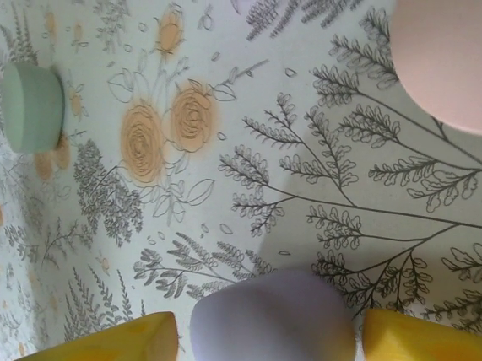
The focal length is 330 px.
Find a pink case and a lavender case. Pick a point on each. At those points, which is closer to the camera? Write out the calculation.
Pink case: pixel (467, 58), depth ≈ 5.4 cm
Lavender case: pixel (273, 328), depth ≈ 8.8 cm
Depths: 5.4 < 8.8
Answer: pink case
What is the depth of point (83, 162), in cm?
21.0
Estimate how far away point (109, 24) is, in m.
0.169
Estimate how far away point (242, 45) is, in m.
0.116
